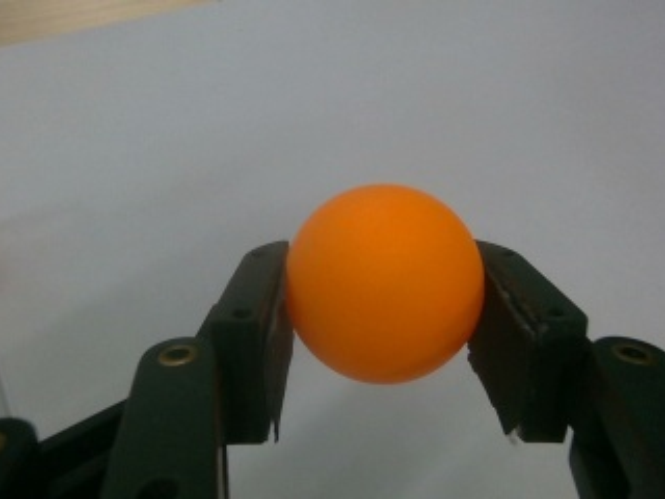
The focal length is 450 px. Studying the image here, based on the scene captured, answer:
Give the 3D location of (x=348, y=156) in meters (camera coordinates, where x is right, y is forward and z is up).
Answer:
(0.009, 0.245, 0.050)

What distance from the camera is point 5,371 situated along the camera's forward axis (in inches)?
6.37

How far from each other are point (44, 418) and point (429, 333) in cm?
15.0

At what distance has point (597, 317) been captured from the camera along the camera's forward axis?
0.212 metres

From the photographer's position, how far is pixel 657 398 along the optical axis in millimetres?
54

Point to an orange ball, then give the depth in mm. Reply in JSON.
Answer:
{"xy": [379, 281], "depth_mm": 68}

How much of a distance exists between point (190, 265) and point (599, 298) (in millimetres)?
194

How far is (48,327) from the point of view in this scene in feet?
0.566

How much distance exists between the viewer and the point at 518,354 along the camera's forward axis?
0.065 m

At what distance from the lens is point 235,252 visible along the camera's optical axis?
0.665 feet

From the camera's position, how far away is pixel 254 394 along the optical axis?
0.074 meters

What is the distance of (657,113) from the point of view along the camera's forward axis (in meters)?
0.313

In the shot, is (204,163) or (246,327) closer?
(246,327)

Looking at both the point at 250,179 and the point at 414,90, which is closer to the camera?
the point at 250,179

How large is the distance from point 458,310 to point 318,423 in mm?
114

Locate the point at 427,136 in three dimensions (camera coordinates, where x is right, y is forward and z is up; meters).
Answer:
(0.055, 0.264, 0.066)

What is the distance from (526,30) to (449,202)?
204 millimetres

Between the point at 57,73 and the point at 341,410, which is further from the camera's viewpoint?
the point at 57,73
